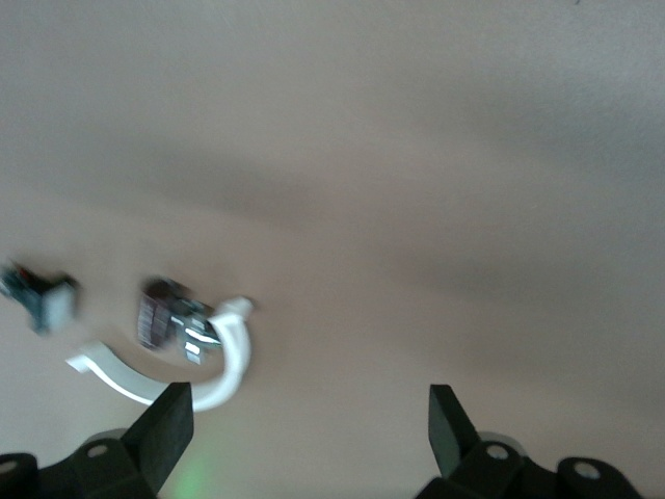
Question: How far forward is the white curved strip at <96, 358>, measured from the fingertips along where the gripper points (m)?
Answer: 0.219 metres.

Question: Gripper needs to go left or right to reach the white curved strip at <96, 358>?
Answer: Left.

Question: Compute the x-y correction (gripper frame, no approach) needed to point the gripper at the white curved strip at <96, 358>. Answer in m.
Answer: Left 0.223 metres; down 0.058 metres.

